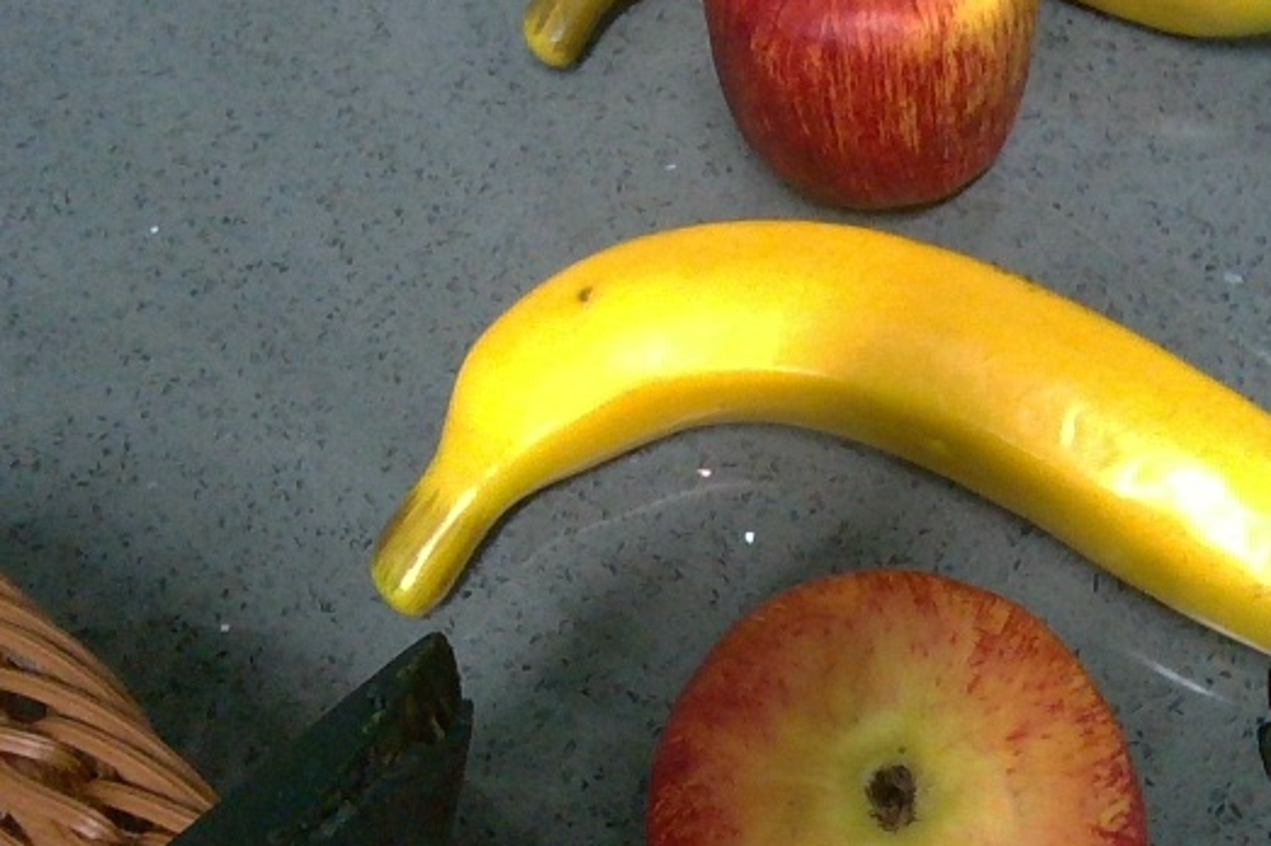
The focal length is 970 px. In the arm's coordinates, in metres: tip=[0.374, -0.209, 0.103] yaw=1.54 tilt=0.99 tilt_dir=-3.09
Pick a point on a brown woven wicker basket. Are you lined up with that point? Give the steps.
Brown woven wicker basket: pixel (86, 793)
Where the gripper would land if lowered vertically: (848, 698)
Error right in the image ~ -0.102 m
Error up in the image ~ -0.011 m
Image right, in the arm's axes = (cos(yaw), sin(yaw)) = (cos(1.54), sin(1.54)) = (0.031, 1.000)
Image up, in the arm's axes = (-sin(yaw), cos(yaw)) = (-1.000, 0.031)
Move = error right * image right + error up * image up = -0.102 * (0.031, 1.000) + (-0.011) * (-1.000, 0.031) = (0.008, -0.102) m
Goal = tip + move = (0.374, -0.209) + (0.008, -0.102) = (0.382, -0.311) m
Length of the move = sqrt(0.008**2 + (-0.102)**2) = 0.102 m
Lined up (within 0.02 m)? 0.102 >= 0.02, so no
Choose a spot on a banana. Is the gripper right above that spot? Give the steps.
Banana: pixel (890, 343)
Where the gripper would land if lowered vertically: (848, 698)
Error right in the image ~ 0.010 m
Error up in the image ~ 0.067 m
Image right, in the arm's axes = (cos(yaw), sin(yaw)) = (cos(1.54), sin(1.54)) = (0.031, 1.000)
Image up, in the arm's axes = (-sin(yaw), cos(yaw)) = (-1.000, 0.031)
Move = error right * image right + error up * image up = 0.010 * (0.031, 1.000) + 0.067 * (-1.000, 0.031) = (-0.067, 0.012) m
Goal = tip + move = (0.374, -0.209) + (-0.067, 0.012) = (0.307, -0.197) m
Length of the move = sqrt((-0.067)**2 + 0.012**2) = 0.068 m
Lined up (within 0.02 m)? 0.068 >= 0.02, so no
